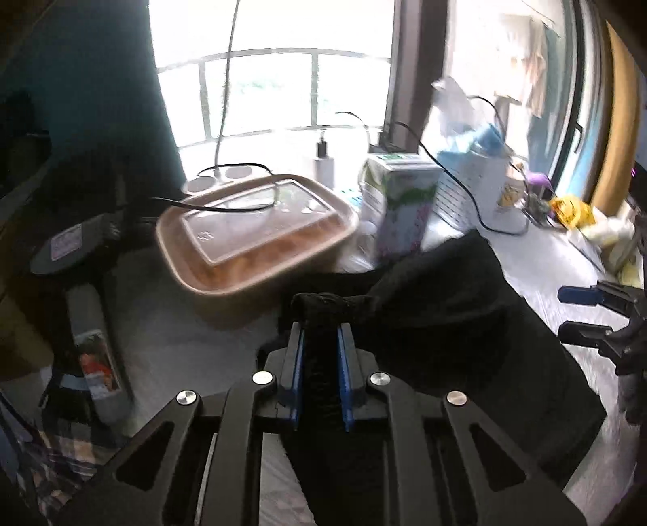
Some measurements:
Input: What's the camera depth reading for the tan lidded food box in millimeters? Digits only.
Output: 178
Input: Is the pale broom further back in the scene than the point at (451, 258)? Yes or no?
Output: no pale broom in this image
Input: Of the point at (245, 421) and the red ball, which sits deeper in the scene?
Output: not in the image
